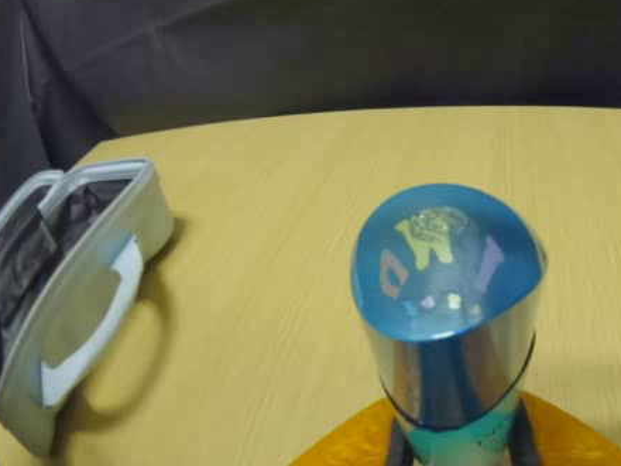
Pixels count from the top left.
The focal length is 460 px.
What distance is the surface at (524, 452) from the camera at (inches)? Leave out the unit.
3.7
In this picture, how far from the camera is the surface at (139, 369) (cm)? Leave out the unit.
28.6
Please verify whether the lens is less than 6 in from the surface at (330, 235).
no
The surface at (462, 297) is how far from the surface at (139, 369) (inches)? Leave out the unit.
10.9
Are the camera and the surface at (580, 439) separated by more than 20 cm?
no
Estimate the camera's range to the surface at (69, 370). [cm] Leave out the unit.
24.9
